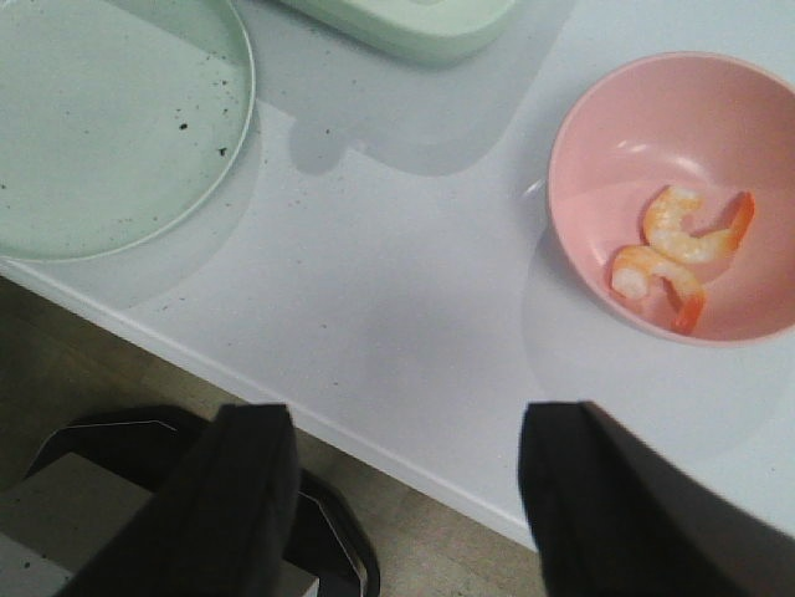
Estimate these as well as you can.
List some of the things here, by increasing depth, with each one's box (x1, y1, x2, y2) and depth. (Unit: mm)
1. black and gray object: [29, 405, 380, 597], 83 mm
2. light green plastic container: [282, 0, 522, 66], 285 mm
3. shrimp: [611, 245, 706, 335], 298 mm
4. pink bowl: [549, 52, 795, 346], 299 mm
5. shrimp: [642, 187, 755, 264], 306 mm
6. pale green plate: [0, 0, 255, 260], 329 mm

